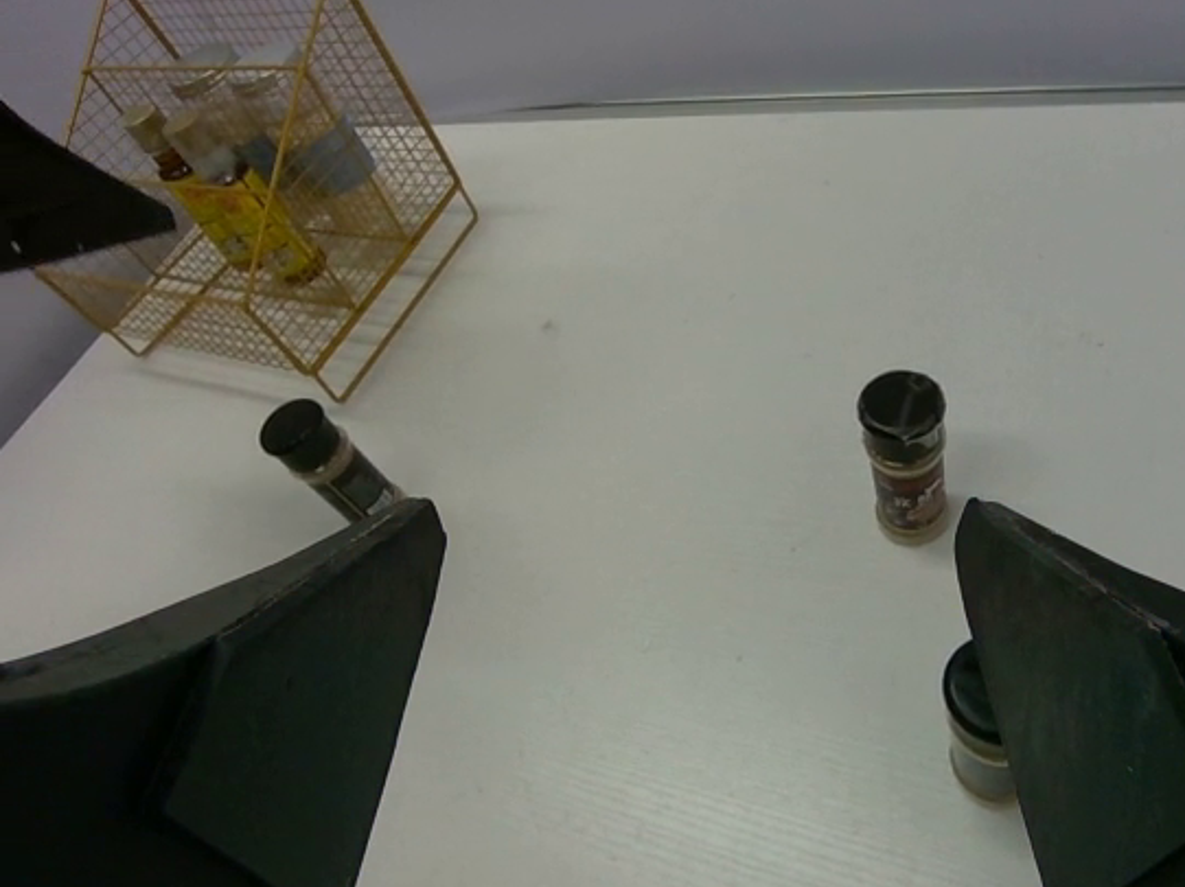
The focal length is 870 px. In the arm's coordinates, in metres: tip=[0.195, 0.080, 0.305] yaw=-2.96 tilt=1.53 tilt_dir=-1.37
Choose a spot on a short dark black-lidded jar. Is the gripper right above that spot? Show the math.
Short dark black-lidded jar: pixel (903, 404)
Where the gripper would land: (874, 859)
Error right in the picture ≈ 0.044 m
Error up in the picture ≈ 0.171 m
Picture right, in the arm's axes = (cos(yaw), sin(yaw)) = (cos(-2.96), sin(-2.96)) = (-0.984, -0.181)
Picture up, in the arm's axes = (-sin(yaw), cos(yaw)) = (0.181, -0.984)
Move = error right × picture right + error up × picture up = 0.044 × (-0.984, -0.181) + 0.171 × (0.181, -0.984) = (-0.012, -0.176) m
Goal = tip + move = (0.195, 0.080) + (-0.012, -0.176) = (0.183, -0.096) m
Length of the move = √((-0.012)² + (-0.176)²) = 0.176 m
Lined up (within 0.02 m)? 0.176 ≥ 0.02, so no
